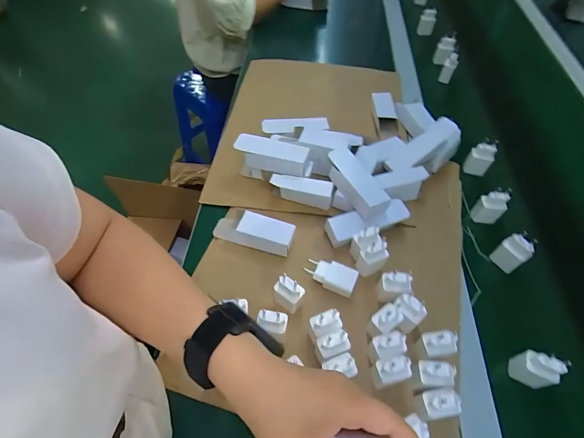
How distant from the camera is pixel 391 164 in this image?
0.615 m

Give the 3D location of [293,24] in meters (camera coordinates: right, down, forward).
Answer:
(0.003, -0.594, 1.011)

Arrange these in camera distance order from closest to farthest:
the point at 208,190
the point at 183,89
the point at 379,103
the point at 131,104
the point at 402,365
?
1. the point at 402,365
2. the point at 208,190
3. the point at 379,103
4. the point at 183,89
5. the point at 131,104

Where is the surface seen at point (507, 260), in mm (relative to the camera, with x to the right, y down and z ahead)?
(349, 67, 537)

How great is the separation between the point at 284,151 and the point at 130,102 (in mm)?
1335

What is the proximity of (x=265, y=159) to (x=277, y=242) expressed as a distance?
6.08 inches

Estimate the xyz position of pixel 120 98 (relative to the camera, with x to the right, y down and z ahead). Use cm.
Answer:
(-82.3, -57.6, 159.0)

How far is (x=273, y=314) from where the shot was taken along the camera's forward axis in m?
0.421

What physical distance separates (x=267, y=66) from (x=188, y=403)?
788 millimetres

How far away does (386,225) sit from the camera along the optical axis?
1.806ft

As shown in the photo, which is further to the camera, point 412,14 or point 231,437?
point 412,14

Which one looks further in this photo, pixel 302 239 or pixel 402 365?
pixel 302 239

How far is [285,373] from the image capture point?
9.16 inches

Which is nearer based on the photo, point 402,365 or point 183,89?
point 402,365

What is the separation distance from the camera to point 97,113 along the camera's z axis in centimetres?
164.8

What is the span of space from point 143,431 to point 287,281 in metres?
0.223

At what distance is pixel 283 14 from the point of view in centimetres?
99.9

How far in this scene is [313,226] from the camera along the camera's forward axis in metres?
0.568

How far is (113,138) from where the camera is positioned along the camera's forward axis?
1674 mm

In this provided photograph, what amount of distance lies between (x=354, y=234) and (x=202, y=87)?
960mm

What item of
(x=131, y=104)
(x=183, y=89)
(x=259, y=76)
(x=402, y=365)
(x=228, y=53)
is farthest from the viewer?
(x=131, y=104)

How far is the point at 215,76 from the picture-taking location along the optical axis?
112.5 cm

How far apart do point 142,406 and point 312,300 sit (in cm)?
26.2
